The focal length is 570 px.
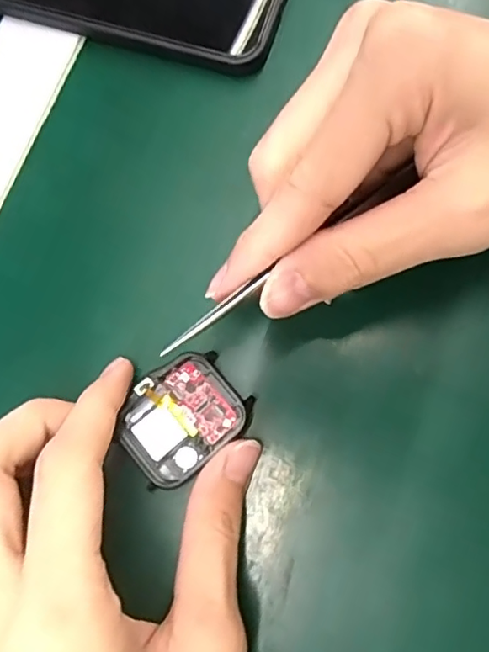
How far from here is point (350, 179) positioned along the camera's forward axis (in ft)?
0.540

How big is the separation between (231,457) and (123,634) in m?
0.063

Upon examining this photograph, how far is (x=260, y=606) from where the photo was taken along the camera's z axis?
198 millimetres

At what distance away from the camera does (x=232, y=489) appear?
0.652 ft

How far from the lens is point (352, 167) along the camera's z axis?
163mm

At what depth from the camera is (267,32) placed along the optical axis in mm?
240

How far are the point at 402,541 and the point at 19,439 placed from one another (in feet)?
0.451

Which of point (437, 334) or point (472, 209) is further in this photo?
point (437, 334)

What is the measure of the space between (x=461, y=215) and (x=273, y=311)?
0.212 feet

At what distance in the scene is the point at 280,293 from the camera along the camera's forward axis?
18.2 centimetres

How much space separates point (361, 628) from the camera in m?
0.198

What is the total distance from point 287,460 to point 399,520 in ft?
0.151

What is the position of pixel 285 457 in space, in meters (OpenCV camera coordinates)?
(0.016, 0.049, 0.214)

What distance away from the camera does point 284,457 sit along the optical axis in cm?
21.4

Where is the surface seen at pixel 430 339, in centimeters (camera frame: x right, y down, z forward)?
(7.3, 0.5, 21.9)

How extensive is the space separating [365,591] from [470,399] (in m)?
0.081

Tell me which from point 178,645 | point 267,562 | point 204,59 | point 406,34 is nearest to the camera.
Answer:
point 406,34

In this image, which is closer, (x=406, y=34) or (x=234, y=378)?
(x=406, y=34)

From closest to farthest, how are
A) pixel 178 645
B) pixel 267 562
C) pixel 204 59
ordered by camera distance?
pixel 178 645 → pixel 267 562 → pixel 204 59

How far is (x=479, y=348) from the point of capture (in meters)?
0.215

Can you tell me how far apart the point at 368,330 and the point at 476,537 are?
0.279 ft

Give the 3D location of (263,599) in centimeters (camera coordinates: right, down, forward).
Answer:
(0.7, 9.5, 20.0)

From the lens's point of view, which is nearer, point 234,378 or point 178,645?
point 178,645
